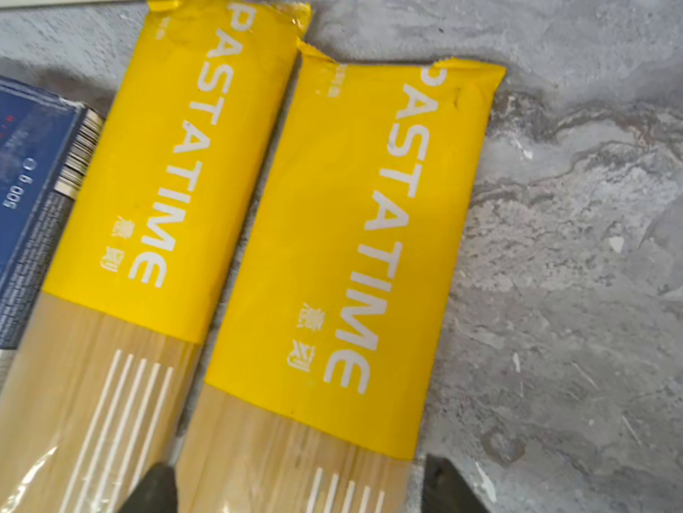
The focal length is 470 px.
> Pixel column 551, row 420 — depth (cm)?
Approximately 18.8 cm
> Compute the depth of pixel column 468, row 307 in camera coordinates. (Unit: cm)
Approximately 19.9 cm
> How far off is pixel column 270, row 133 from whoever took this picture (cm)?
Approximately 21.8 cm
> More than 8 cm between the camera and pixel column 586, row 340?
Yes
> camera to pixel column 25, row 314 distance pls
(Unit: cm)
Approximately 20.6 cm
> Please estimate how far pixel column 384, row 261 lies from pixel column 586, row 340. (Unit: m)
Approximately 0.082 m
